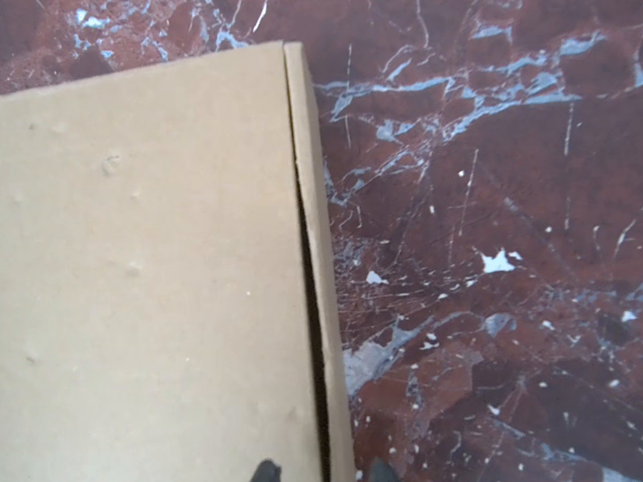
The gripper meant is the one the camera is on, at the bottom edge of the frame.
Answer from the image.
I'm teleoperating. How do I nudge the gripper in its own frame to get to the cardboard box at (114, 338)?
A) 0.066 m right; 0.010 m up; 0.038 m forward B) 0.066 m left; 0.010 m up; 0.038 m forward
B
